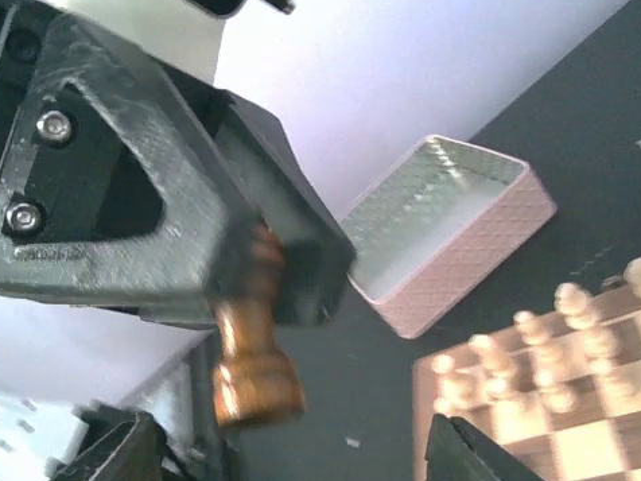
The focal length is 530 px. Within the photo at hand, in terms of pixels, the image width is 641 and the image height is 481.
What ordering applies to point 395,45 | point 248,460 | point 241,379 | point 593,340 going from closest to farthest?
point 241,379 → point 593,340 → point 248,460 → point 395,45

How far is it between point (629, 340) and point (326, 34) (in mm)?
456

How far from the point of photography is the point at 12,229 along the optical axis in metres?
0.110

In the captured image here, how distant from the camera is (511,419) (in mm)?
318

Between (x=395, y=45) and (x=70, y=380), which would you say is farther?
(x=70, y=380)

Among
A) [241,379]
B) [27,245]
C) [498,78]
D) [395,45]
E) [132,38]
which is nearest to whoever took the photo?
[241,379]

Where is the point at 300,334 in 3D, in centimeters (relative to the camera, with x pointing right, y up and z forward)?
(-2.2, -10.3, 57.4)

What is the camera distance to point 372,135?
0.672m

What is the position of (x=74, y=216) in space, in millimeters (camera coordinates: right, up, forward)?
(-55, 6, 115)

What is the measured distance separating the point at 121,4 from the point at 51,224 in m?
0.064

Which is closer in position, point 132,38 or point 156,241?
point 156,241

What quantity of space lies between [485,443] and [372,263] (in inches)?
19.94

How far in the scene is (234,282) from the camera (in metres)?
0.078

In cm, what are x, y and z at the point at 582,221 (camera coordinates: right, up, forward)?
(20.4, 1.4, 42.9)

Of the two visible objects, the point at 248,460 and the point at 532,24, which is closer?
the point at 248,460

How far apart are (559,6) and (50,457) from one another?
2.388 ft

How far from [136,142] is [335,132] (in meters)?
0.580

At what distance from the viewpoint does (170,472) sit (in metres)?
0.413

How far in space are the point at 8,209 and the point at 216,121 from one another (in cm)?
5.3

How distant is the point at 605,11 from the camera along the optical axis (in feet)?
2.276

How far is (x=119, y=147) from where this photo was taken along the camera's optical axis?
0.381ft

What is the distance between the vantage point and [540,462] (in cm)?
28.9

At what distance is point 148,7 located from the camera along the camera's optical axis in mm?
141
